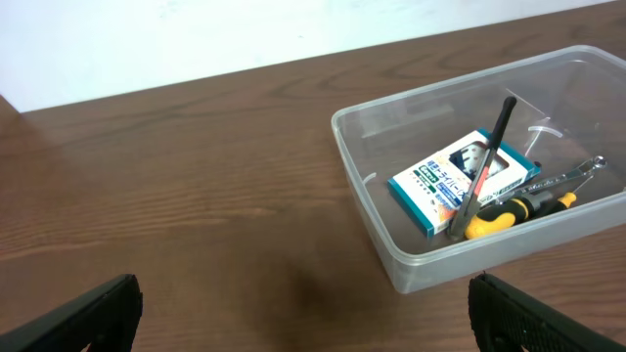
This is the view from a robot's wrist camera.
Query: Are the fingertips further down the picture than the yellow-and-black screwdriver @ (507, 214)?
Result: Yes
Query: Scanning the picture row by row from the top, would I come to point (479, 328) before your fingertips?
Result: No
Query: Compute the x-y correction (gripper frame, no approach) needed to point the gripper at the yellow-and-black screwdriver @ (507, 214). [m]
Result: Right by 0.189 m; down by 0.098 m
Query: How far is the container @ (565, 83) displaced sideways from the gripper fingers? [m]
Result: Right by 0.303 m
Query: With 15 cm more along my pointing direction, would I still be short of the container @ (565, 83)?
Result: Yes
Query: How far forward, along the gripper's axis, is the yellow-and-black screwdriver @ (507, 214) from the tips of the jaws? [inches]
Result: Approx. 7.5 in
